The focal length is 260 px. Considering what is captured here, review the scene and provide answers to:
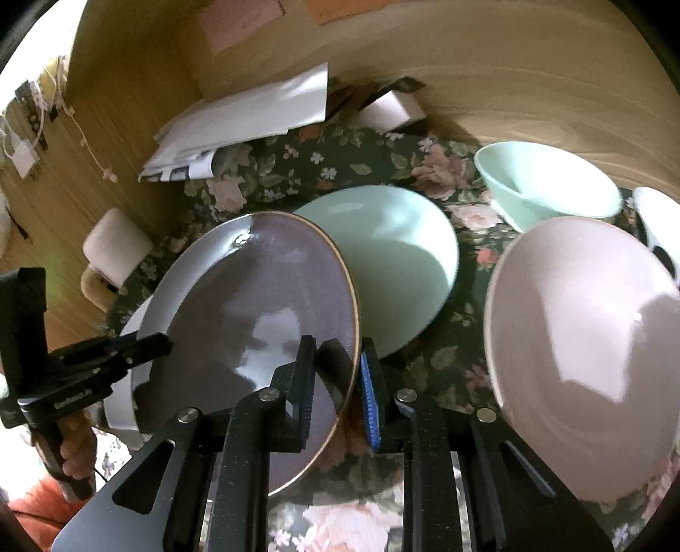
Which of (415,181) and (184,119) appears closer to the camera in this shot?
(415,181)

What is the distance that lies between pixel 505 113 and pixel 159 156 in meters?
0.43

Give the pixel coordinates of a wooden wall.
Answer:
(509, 68)

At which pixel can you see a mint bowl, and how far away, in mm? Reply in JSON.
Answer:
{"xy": [544, 183], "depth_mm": 193}

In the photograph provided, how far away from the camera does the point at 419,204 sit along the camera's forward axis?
21.6cm

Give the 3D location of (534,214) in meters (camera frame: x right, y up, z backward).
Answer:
(0.141, 0.047, -0.140)

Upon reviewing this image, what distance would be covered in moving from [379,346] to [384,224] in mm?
121

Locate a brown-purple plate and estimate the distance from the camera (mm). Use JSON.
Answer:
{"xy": [263, 305], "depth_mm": 170}

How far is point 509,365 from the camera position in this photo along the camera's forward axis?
92mm

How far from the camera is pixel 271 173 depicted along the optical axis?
0.806 ft

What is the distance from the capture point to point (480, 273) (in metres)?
0.17

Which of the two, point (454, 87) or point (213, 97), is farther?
point (213, 97)

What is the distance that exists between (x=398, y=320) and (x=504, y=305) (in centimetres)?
7.8

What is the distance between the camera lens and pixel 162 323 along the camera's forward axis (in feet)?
0.64

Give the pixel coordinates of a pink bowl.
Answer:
(582,348)

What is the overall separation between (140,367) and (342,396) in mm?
176

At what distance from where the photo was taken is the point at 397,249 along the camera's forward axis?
21.2 cm

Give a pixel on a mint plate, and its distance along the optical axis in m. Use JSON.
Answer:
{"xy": [400, 267], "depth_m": 0.202}

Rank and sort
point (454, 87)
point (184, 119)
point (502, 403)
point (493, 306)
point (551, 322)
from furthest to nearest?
point (184, 119)
point (454, 87)
point (551, 322)
point (493, 306)
point (502, 403)

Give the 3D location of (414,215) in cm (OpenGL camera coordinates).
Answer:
(7.2, 5.8, -21.9)

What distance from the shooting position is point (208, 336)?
0.18m

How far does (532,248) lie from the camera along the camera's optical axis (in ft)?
0.38

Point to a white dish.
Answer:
(655,216)
